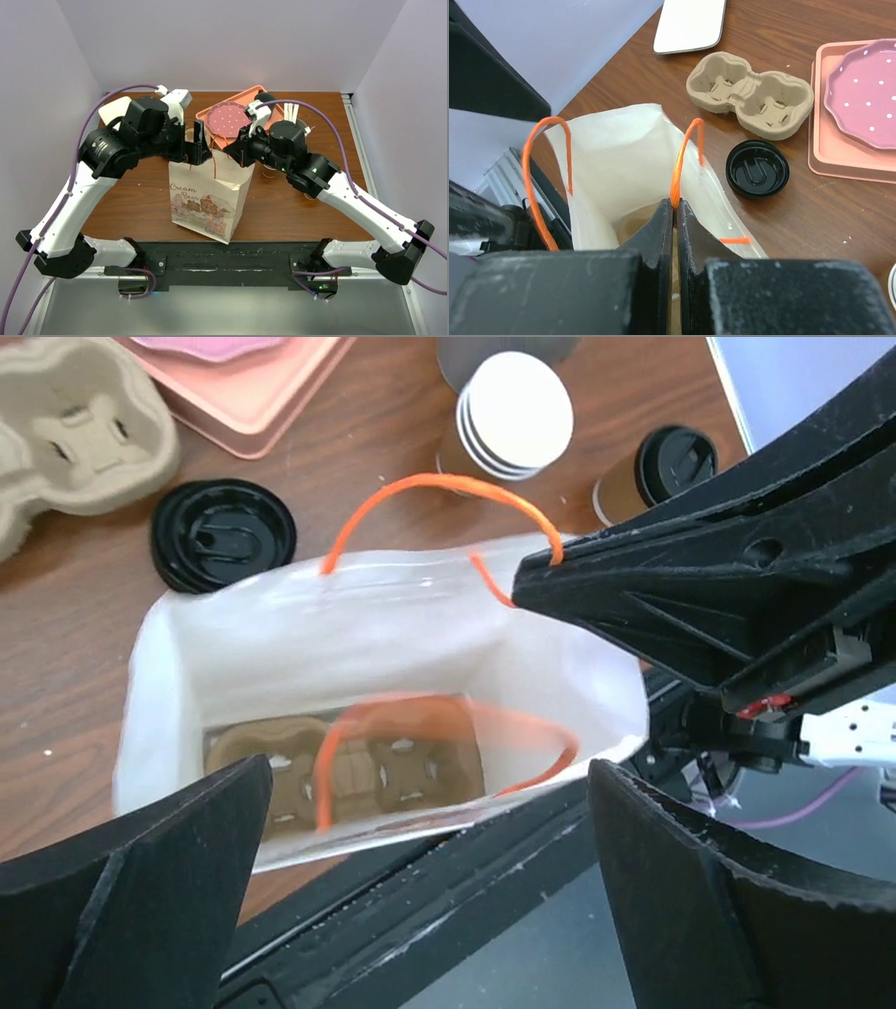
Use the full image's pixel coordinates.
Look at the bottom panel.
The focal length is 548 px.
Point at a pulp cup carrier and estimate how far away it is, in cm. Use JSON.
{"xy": [378, 771], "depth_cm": 46.0}
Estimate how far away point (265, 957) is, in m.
0.460
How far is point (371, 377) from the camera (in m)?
0.499
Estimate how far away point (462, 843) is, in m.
0.526
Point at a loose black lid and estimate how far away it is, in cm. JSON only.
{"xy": [222, 537], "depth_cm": 40.5}
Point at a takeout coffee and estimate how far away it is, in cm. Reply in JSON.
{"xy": [669, 466], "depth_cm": 49.7}
